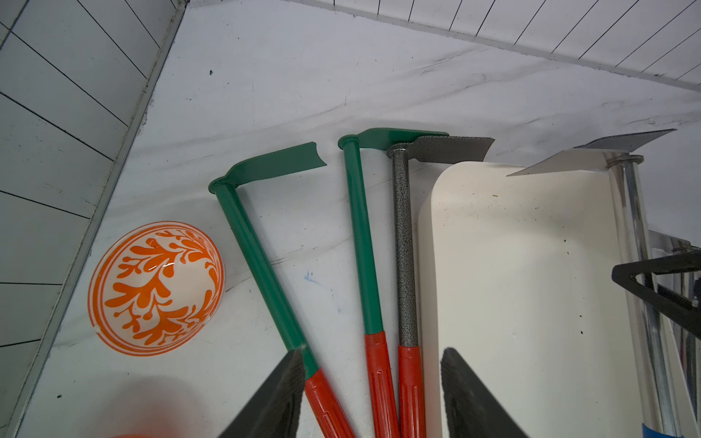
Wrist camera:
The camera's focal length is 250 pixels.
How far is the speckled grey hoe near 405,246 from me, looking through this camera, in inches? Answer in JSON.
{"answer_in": 11.8}
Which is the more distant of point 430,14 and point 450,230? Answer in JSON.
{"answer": "point 430,14"}
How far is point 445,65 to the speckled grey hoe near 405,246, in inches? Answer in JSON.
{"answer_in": 12.0}
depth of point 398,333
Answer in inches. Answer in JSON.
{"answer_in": 11.1}
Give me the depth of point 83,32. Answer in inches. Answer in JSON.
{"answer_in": 11.3}
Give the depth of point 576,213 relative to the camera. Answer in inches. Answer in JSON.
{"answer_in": 13.7}
